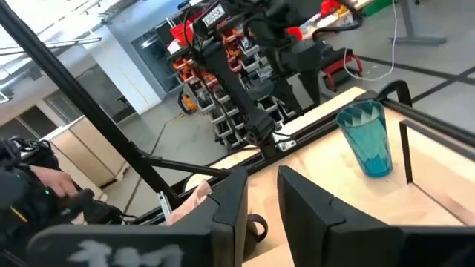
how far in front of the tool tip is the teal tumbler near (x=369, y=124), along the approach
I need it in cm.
34 cm

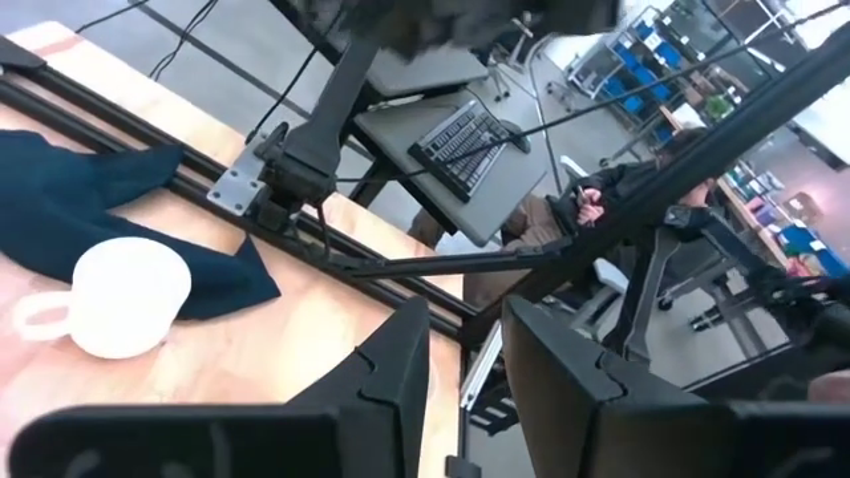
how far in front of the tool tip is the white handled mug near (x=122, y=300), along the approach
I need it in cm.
25 cm

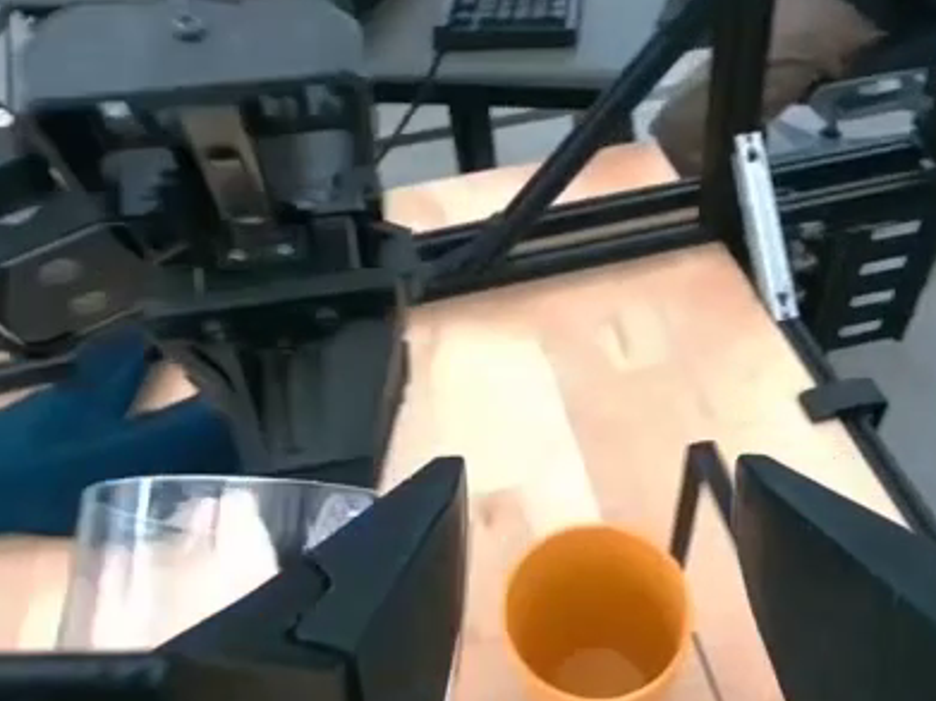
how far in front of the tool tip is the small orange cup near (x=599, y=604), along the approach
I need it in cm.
21 cm

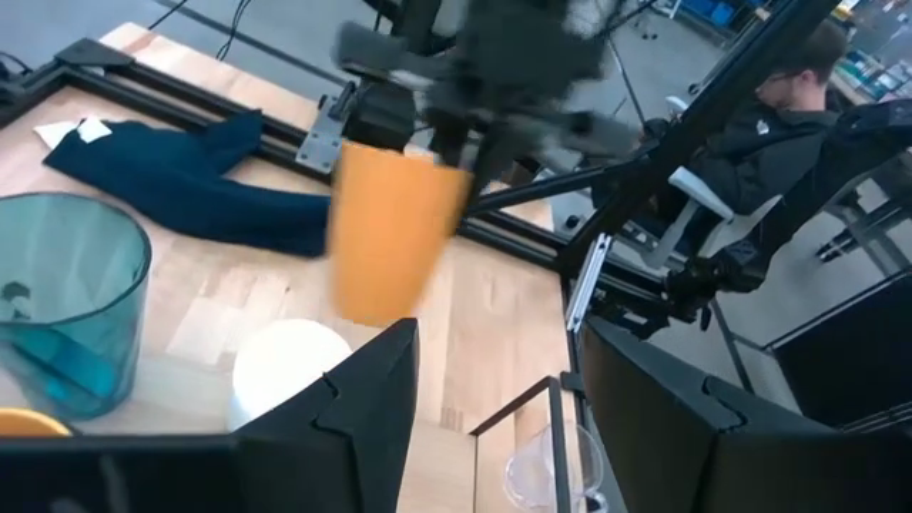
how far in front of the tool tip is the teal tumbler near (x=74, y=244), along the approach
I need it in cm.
17 cm

